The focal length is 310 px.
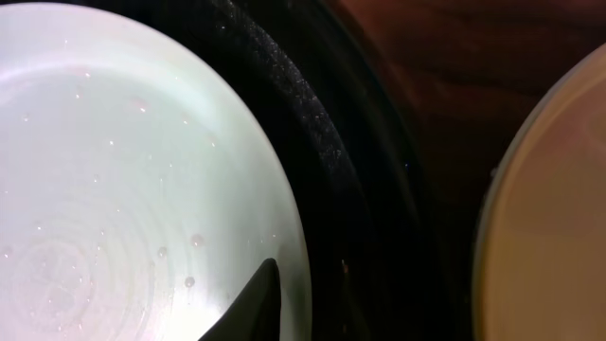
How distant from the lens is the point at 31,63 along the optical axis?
0.373ft

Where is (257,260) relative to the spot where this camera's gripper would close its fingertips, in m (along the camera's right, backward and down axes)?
(-0.014, -0.007, -0.004)

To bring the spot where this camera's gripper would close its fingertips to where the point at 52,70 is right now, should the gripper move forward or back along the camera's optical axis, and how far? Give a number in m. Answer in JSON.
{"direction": "forward", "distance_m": 0.020}

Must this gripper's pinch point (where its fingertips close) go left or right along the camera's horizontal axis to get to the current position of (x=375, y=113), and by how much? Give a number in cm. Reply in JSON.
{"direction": "right", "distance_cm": 2.4}

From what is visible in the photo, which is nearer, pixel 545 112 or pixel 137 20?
pixel 545 112

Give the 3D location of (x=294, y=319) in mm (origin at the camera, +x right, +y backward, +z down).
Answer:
(-2, -94, 46)

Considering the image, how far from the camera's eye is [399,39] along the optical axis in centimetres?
11.1

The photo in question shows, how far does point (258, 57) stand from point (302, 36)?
0.018 metres

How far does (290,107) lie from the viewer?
10.6 cm

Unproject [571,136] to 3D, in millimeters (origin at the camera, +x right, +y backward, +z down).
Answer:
(87, -98, -10)

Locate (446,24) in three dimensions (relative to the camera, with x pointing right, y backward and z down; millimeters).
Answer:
(53, -110, -52)

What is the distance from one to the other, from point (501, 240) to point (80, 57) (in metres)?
0.159

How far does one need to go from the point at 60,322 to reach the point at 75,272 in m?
0.017

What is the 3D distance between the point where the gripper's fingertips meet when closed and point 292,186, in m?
0.031

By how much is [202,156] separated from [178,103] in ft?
0.070

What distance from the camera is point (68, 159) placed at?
111 millimetres

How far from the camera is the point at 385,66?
0.110 m

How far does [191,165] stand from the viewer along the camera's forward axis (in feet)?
0.353

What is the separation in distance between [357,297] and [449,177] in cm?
5.8

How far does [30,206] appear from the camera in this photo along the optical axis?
0.359 feet

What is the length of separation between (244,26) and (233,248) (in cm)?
7.8

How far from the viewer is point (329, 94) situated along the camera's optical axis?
10.2 centimetres

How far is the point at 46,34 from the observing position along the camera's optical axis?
10.8 cm

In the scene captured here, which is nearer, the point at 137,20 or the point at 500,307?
the point at 500,307
